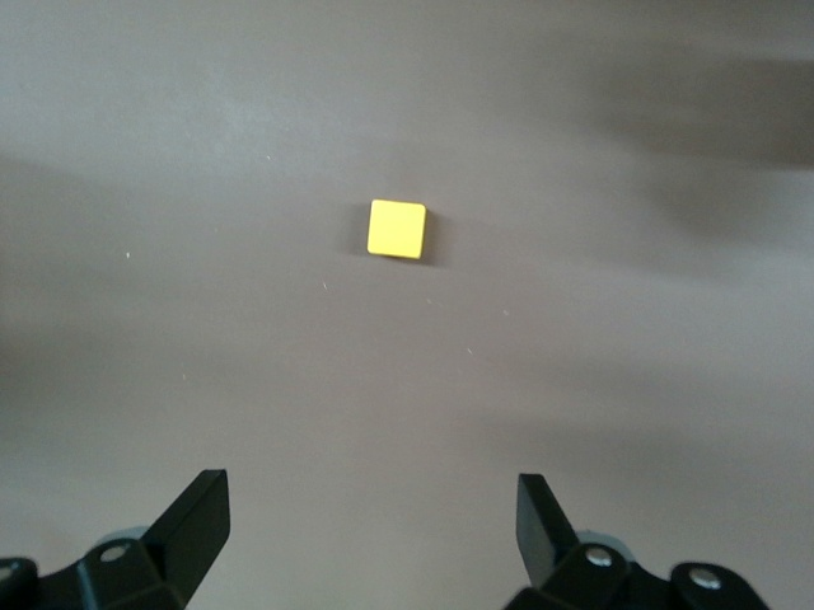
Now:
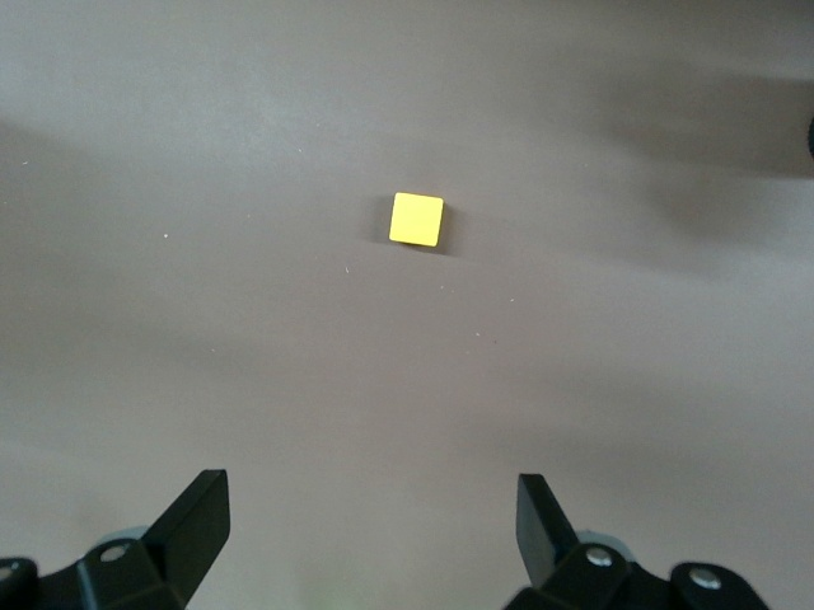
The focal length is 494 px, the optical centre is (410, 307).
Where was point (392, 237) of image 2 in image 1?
[371, 248]
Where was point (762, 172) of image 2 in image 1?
[774, 163]
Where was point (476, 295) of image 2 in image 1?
[466, 308]
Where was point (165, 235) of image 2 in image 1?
[128, 254]
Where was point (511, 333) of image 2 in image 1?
[506, 348]
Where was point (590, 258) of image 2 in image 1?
[589, 264]
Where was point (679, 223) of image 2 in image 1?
[685, 222]
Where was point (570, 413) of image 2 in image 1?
[573, 433]
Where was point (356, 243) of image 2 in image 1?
[334, 256]
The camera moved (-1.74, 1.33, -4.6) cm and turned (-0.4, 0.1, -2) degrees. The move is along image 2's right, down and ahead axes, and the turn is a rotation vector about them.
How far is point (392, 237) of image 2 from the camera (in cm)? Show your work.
Same point in image 1: (371, 248)
Lens distortion: small
Without the rotation = (371, 248) rotated by (0.4, -0.1, 2) degrees = (372, 243)
Shift in x = 372 - 392 = -20 px
Pixels from centre = 372 - 410 = -38 px
Depth = (focal length * move right - pixels from centre * move ahead) / shift = (494 * (-1.74) - (-38) * (-4.6)) / (-20) = (-859.56 - 174.8) / (-20) = -1034.36 / (-20) = 51.7 cm
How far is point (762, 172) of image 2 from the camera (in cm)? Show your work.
Same point in image 1: (774, 163)
Lens distortion: small
Without the rotation = (774, 163) rotated by (0.4, -0.1, 2) degrees = (778, 172)
Shift in x = 778 - 762 = 16 px
Pixels from centre = 778 - 410 = 368 px
Depth = (focal length * move right - pixels from centre * move ahead) / shift = (494 * (-1.74) - 368 * (-4.6)) / 16 = (-859.56 - (-1692.8)) / 16 = 833.24 / 16 = 52.1 cm
